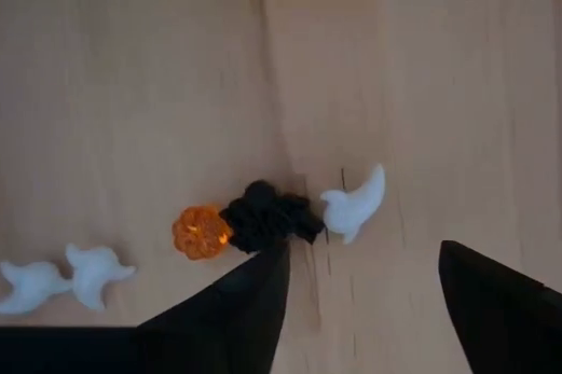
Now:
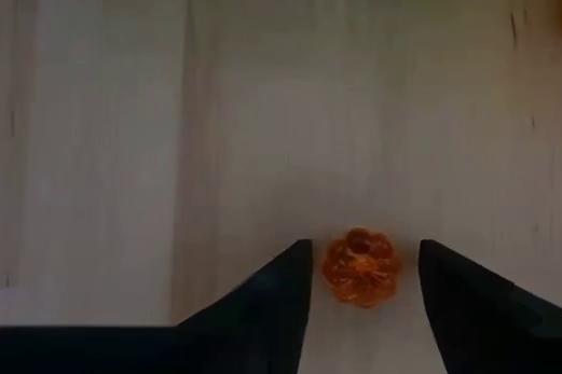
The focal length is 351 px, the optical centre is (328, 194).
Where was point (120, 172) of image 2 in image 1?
out of view
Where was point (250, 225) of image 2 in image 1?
[17, 128]
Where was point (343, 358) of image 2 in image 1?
[106, 208]
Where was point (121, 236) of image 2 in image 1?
out of view
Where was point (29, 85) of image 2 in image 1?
out of view
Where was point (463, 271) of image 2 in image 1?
on the gripper
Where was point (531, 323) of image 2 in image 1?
on the gripper
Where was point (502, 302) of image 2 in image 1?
on the gripper
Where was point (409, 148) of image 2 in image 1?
[113, 47]
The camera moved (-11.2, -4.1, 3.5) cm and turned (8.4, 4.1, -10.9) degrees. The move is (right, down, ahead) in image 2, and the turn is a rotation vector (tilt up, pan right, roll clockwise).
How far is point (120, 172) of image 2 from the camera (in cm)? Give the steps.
In image 1: out of view, so can't triangulate
Depth by eye ≈ 10.3 cm
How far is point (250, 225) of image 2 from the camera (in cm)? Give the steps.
In image 1: (17, 128)
Lens distortion: small
Without the rotation = (17, 128) rotated by (-8.4, -4.1, 10.9) degrees = (-6, 116)
Disparity in x = -6 - 250 = -256 px
Pixels from centre = -6 - 328 = -334 px
Depth = (focal length * move right - pixels from centre * move ahead) / disparity = (351 * (-11.2) - (-334) * 3.5) / (-256) = (-3931.2 - (-1169)) / (-256) = -2762.2 / (-256) = 10.8 cm
